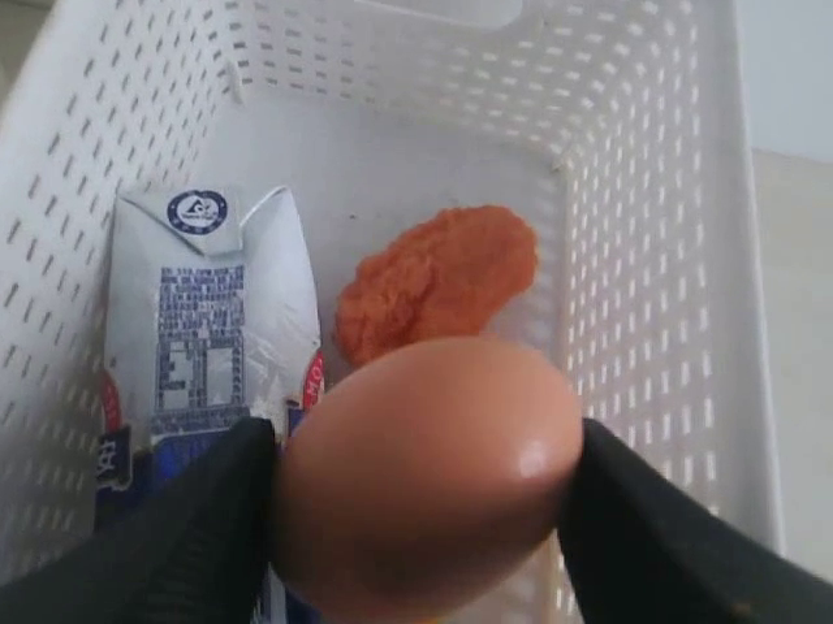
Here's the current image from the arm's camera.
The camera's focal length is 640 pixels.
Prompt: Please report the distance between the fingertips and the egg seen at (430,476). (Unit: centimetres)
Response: 3.4

